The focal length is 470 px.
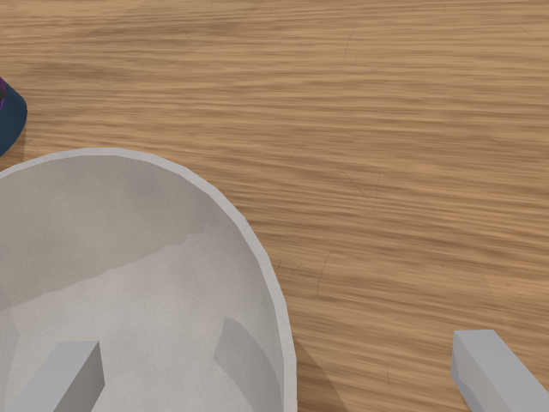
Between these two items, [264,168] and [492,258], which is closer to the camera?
[492,258]

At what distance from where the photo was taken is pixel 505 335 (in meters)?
0.137

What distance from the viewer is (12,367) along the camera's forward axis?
0.170 metres

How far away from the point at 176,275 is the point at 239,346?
3.7 cm

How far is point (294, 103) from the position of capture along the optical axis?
19.8 centimetres

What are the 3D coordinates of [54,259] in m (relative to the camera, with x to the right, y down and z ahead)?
(-0.082, 0.020, 0.177)

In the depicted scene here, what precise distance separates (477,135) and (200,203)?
101 mm

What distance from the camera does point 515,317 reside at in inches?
5.47

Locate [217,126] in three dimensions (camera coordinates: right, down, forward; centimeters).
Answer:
(-2.4, -3.4, 20.3)

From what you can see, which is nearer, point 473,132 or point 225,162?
point 473,132

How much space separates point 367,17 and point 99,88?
0.436ft

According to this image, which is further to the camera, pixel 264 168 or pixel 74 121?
pixel 74 121

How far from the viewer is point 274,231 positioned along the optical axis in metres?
0.173

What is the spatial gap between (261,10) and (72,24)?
113mm

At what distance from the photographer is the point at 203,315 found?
156 millimetres

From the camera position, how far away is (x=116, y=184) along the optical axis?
163 mm

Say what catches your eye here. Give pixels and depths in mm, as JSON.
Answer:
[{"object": "bowl", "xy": [140, 285], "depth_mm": 171}]

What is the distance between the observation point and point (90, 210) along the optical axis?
17.1 cm
